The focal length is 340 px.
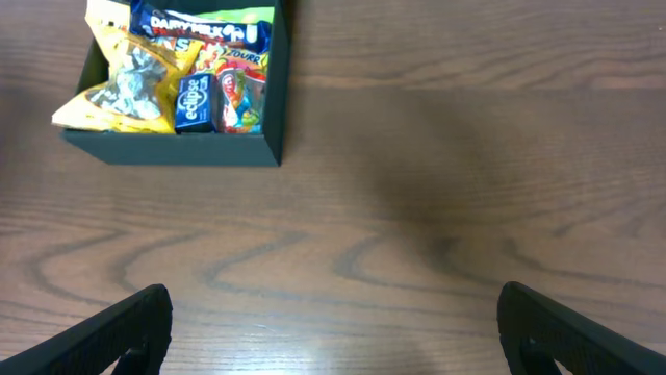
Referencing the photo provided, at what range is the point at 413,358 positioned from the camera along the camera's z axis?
31.3cm

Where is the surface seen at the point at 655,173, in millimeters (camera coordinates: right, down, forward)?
(350, -13, 360)

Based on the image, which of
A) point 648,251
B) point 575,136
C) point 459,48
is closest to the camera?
point 648,251

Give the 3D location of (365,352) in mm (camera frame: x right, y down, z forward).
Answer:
(34, 157, 316)

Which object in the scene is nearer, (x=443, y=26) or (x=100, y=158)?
(x=100, y=158)

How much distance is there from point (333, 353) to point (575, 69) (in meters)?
0.43

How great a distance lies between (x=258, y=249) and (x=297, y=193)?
0.07 metres

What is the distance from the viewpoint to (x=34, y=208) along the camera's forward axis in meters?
0.38

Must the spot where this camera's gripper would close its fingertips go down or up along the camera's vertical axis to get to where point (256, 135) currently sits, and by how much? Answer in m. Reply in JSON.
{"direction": "up", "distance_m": 0.081}

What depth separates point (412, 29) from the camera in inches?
17.07

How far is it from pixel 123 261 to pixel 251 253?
13.6 centimetres

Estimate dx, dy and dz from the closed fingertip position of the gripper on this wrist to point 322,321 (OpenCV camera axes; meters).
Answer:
(-0.007, 0.096, 0.231)

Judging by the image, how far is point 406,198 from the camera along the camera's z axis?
1.188ft

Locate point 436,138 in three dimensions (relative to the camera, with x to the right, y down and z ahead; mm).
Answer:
(121, -54, 383)

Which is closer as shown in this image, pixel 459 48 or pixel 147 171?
pixel 147 171

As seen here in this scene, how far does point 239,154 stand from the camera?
1.146ft

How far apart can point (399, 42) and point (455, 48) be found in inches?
2.77

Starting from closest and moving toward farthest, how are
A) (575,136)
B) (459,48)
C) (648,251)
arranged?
(648,251), (575,136), (459,48)

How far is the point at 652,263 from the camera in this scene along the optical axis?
33.1 centimetres

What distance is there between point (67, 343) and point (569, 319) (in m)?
0.10

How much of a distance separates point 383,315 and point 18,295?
1.227ft

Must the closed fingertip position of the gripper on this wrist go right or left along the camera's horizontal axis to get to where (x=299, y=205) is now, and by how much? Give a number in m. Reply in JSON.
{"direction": "left", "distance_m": 0.033}

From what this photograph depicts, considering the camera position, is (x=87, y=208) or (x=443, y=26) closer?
(x=87, y=208)

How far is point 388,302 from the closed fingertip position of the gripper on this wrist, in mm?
254

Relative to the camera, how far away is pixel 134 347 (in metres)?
0.08

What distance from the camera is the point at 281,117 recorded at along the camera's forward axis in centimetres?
38.6

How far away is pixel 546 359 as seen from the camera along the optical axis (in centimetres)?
7.6
